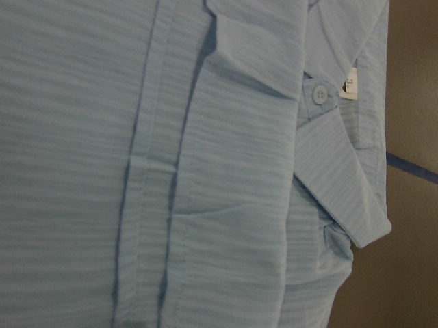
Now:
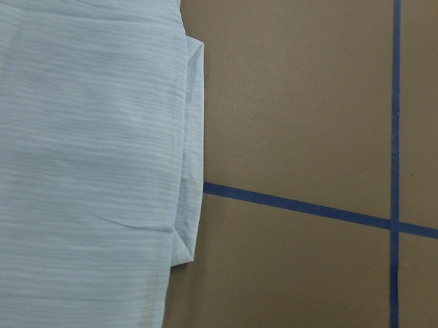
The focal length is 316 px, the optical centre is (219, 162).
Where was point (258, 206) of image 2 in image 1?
[415, 176]
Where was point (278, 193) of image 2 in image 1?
[425, 164]
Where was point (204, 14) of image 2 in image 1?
out of view
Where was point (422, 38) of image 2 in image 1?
out of view
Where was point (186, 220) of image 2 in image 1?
[378, 191]
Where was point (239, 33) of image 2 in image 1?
out of view
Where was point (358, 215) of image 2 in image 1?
out of view
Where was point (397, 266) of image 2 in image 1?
out of view
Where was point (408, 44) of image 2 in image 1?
out of view
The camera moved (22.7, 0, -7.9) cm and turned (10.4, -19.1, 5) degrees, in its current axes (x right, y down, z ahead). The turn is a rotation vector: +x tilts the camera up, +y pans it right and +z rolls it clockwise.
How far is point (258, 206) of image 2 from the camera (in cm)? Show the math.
Match in image 1: (415, 176)
Lens distortion: small
With the camera's turn undone = (415, 176) rotated by (-10.4, 19.1, -5) degrees = (620, 221)
Parallax in x = 620 − 258 = 362 px
Pixels from centre = 620 − 219 = 401 px
Depth = (focal length × move right − pixels from centre × move ahead) / parallax = (316 × 22.7 − 401 × (-7.9)) / 362 = (7173.2 − (-3167.9)) / 362 = 10341.1 / 362 = 28.6 cm
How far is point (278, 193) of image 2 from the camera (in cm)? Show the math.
Match in image 1: (425, 164)
Lens distortion: small
With the camera's turn undone = (425, 164) rotated by (-10.4, 19.1, -5) degrees = (634, 203)
Parallax in x = 634 − 278 = 356 px
Pixels from centre = 634 − 219 = 415 px
Depth = (focal length × move right − pixels from centre × move ahead) / parallax = (316 × 22.7 − 415 × (-7.9)) / 356 = (7173.2 − (-3278.5)) / 356 = 10451.7 / 356 = 29.4 cm
